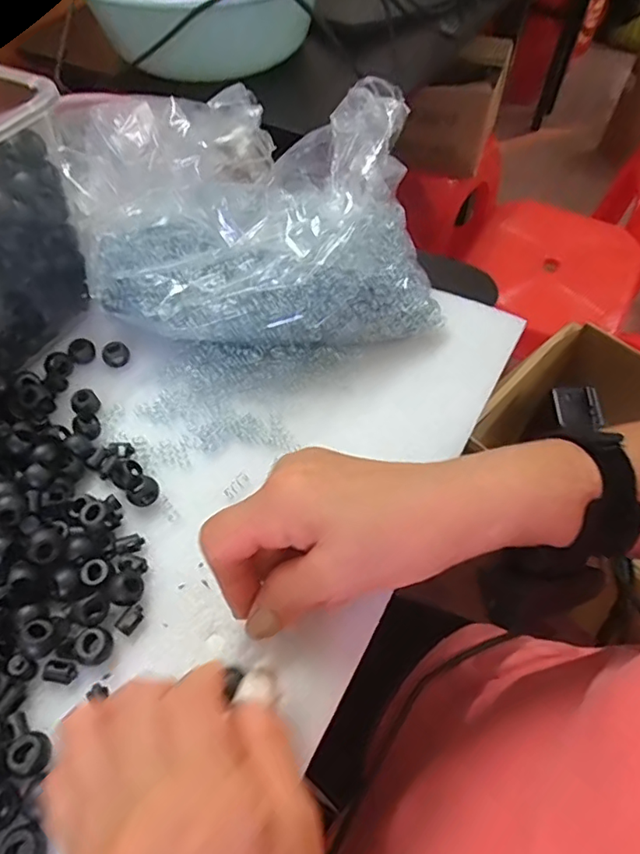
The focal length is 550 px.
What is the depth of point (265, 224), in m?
0.304
